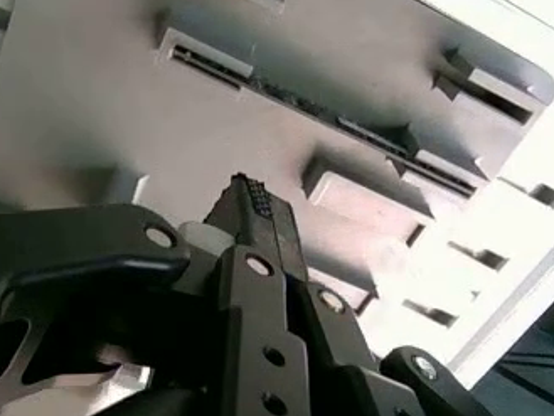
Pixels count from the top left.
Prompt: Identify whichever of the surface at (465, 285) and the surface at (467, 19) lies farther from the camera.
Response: The surface at (465, 285).

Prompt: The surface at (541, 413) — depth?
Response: 151.5 centimeters.

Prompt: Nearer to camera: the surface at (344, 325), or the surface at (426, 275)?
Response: The surface at (344, 325).

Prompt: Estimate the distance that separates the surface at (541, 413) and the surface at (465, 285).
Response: 133.7 centimeters.

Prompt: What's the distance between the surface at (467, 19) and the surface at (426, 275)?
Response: 12.3 centimeters.

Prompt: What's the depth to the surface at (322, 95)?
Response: 28.9 centimeters.

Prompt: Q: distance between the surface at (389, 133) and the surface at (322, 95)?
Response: 3.5 centimeters.

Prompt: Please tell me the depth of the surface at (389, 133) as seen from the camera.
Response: 29.8 centimeters.

